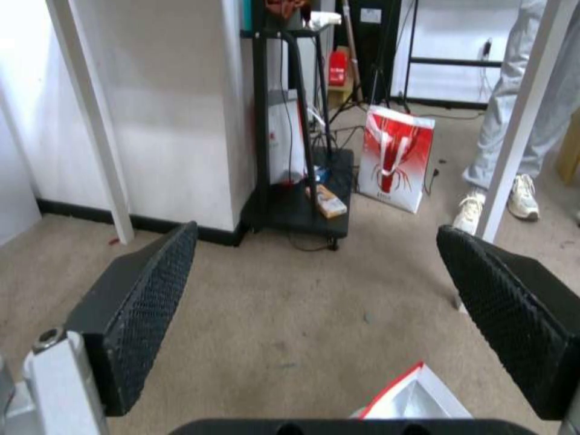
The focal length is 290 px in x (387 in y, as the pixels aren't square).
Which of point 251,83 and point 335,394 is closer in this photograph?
point 335,394

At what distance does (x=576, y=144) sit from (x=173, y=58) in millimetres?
1976

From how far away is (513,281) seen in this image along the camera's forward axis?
8.3 cm

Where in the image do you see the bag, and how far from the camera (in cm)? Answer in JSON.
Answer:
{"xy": [417, 395], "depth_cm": 40.2}

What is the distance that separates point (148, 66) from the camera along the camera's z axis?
92.9 centimetres

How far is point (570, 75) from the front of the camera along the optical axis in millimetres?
1118

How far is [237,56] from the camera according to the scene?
0.973 m

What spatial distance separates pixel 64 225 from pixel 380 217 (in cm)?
134.1

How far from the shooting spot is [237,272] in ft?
3.356

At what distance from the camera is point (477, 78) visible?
2.502 meters

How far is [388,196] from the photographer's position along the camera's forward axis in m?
1.346

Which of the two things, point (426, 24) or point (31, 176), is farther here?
point (426, 24)

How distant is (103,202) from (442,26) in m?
2.677

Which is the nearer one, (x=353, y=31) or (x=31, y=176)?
(x=31, y=176)

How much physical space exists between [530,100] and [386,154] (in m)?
0.656

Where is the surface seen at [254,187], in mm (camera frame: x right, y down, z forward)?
(-149, -109, 1253)

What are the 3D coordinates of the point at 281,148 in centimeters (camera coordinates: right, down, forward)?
(-2.8, -21.8, 116.2)

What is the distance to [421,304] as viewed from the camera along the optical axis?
0.925 meters
